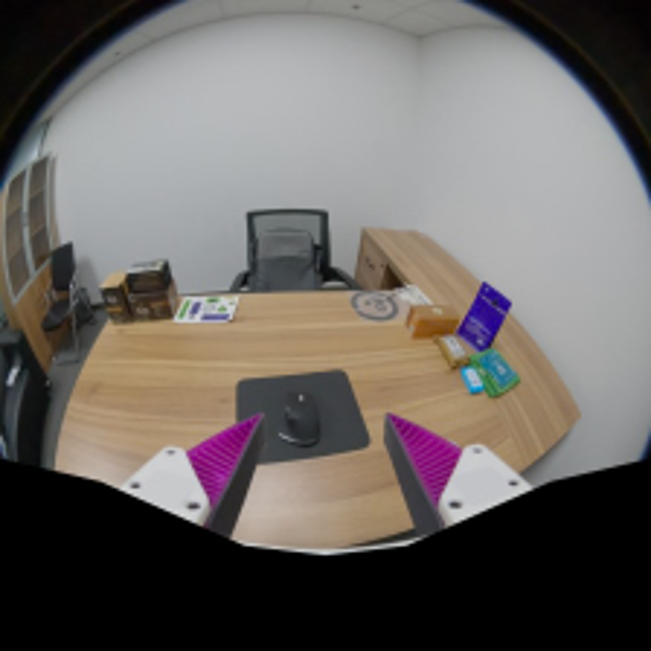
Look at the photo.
Operator: How far back from the lens is the surface at column 382, row 460 (cm)? No need to be exact.
Robot: 43
Operator: Would you say the surface at column 233, row 248 sits under 360 centimeters away from the camera?
Robot: yes
Operator: I'd like the distance from the camera to the surface at column 225, row 376. Measure in cm. No need to be exact.
Robot: 55
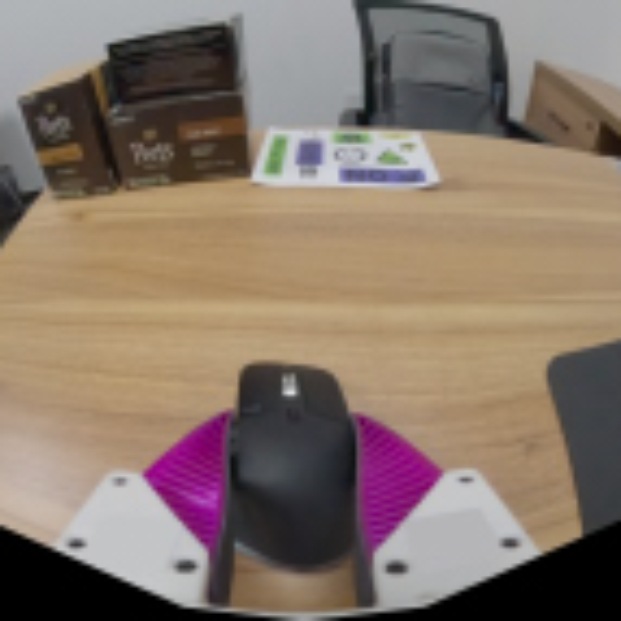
Operator: How far back from the lens is the surface at column 62, row 471 (cm)? No need to be exact.
Robot: 19
Operator: Would you say the surface at column 223, row 310 sits under 22 centimeters away from the camera?
Robot: no
Operator: I'd like the distance from the camera to the surface at column 379, row 545. Measure in cm. No need to be exact.
Robot: 8
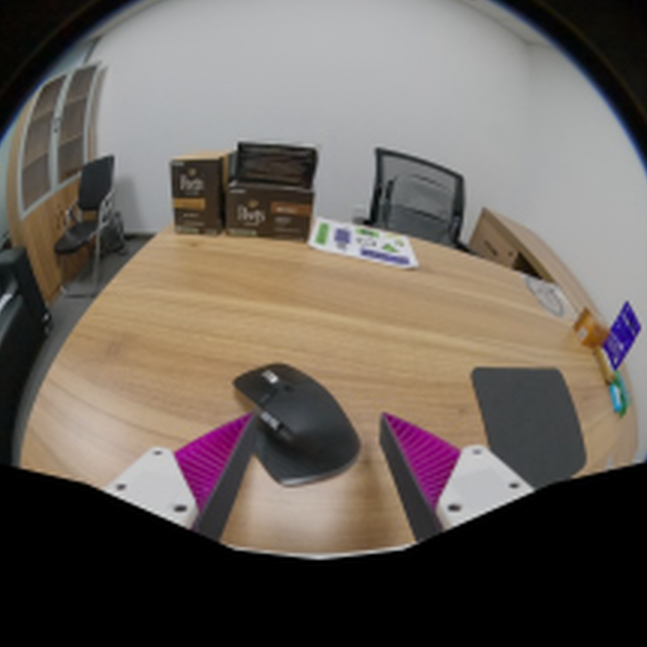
Operator: How far back from the lens is the surface at column 461, row 290 (cm)? No need to be exact.
Robot: 43
Operator: Would you say the surface at column 323, row 200 sits under 200 centimeters away from the camera?
Robot: yes
Operator: I'd like the distance from the camera to the surface at column 440, row 221. Measure in cm. No need to be exact.
Robot: 86
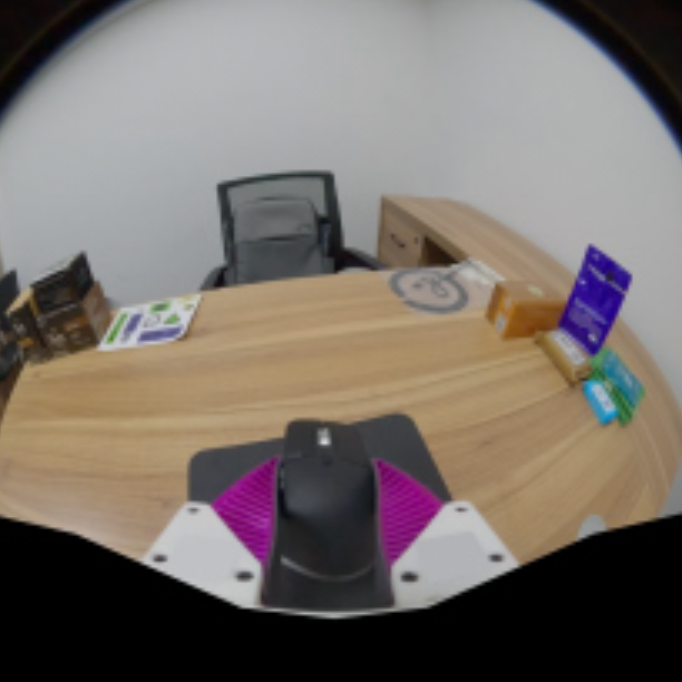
Operator: How far back from the lens is the surface at column 496, row 285 (cm)? No need to be exact.
Robot: 45
Operator: Would you say the surface at column 362, row 108 sits under 190 centimeters away from the camera?
Robot: yes
Operator: I'd like the distance from the camera to the surface at column 249, row 389. Measure in cm. No need to be exact.
Robot: 35
